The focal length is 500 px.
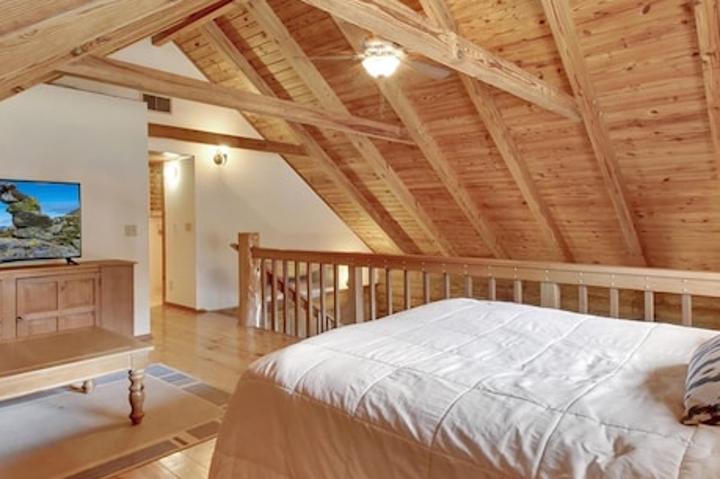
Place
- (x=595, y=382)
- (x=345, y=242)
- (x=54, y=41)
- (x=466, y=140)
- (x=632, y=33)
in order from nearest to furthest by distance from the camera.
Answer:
(x=595, y=382), (x=54, y=41), (x=632, y=33), (x=466, y=140), (x=345, y=242)

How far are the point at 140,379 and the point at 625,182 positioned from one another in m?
4.26

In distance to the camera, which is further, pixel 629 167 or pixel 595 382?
pixel 629 167

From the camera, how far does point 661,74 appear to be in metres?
3.54

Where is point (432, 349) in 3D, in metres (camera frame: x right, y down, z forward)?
(0.24, 0.36, 1.59)

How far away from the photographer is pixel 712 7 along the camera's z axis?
9.85 ft

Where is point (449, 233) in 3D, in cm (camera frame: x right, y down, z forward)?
(123, -8, 671)

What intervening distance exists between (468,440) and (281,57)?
5134 millimetres

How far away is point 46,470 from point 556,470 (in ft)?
7.94

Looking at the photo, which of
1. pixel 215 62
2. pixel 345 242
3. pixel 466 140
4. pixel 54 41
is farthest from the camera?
pixel 345 242

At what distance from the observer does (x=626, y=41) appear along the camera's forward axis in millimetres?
3484

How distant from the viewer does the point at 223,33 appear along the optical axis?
552 cm

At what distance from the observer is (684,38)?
129 inches

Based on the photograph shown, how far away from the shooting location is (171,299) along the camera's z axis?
690 centimetres

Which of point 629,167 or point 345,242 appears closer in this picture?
point 629,167

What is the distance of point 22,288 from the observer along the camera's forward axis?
3.79 metres

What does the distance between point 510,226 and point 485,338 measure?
4.52 meters

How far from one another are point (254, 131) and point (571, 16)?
14.3ft

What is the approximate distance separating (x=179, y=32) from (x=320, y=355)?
15.3 ft

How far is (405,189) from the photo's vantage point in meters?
6.28

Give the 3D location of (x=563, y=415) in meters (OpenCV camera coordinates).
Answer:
(0.45, 0.39, 1.06)

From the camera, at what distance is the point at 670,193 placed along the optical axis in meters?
4.36

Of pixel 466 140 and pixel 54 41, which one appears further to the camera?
pixel 466 140
